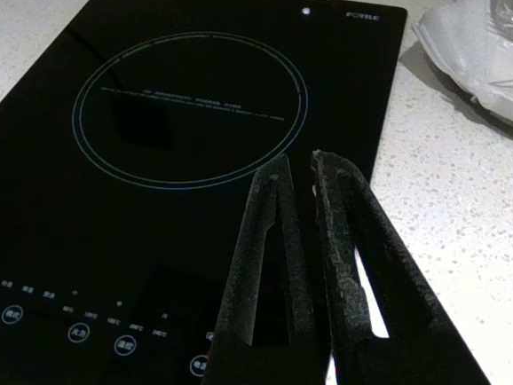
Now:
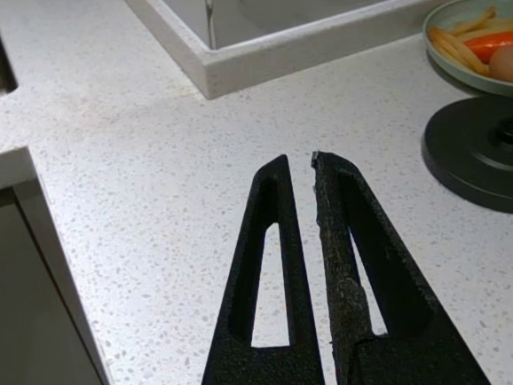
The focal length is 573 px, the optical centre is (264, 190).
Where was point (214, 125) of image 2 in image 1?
out of view
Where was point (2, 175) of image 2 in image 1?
out of view
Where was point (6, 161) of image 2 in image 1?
out of view
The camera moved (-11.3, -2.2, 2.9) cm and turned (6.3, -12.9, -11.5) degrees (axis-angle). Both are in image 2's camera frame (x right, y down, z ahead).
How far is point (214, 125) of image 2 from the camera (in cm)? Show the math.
Match in image 1: out of view, so can't triangulate
Depth by eye ~ 52.9 cm
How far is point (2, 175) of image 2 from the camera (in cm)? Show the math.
Match in image 1: out of view, so can't triangulate
Depth by eye ~ 52.3 cm
